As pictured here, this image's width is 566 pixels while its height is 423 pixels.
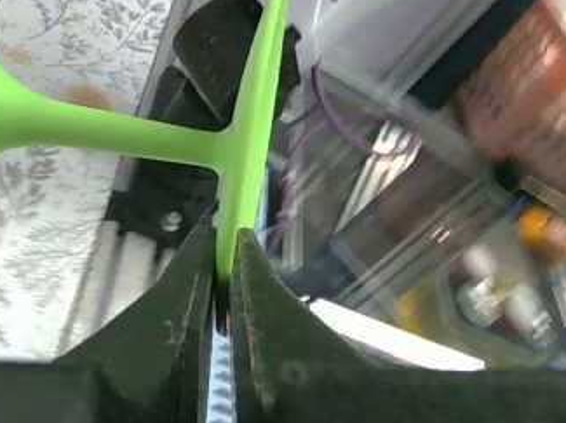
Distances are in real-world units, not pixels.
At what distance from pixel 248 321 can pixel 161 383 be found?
26mm

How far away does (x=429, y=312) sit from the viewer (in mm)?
635

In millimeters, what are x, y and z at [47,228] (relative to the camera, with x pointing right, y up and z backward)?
(-157, -12, -444)

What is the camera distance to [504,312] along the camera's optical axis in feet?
2.309

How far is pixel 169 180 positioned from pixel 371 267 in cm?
21.5

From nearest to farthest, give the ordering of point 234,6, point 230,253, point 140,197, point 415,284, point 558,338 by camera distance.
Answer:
point 230,253, point 234,6, point 140,197, point 415,284, point 558,338

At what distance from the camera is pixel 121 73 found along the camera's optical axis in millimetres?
583

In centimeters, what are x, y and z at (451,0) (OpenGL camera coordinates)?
(19.6, 24.6, -78.7)

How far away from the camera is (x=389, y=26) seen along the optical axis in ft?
2.690

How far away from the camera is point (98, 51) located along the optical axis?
0.584 m

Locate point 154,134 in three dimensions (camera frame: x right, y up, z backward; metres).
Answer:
(-0.028, 0.017, -0.145)

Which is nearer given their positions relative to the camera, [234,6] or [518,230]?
[234,6]

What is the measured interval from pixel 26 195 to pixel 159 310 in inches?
15.32

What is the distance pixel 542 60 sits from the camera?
810 millimetres

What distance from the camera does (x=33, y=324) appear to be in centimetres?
39.9

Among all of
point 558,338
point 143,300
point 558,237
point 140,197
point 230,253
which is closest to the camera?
point 143,300

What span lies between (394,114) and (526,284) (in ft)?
0.810

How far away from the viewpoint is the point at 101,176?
0.499 m

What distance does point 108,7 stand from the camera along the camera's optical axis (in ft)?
2.080

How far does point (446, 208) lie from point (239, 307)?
695 millimetres

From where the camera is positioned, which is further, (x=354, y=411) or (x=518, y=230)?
(x=518, y=230)

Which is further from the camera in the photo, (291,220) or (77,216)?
(291,220)

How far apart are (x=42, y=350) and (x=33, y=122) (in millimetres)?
286
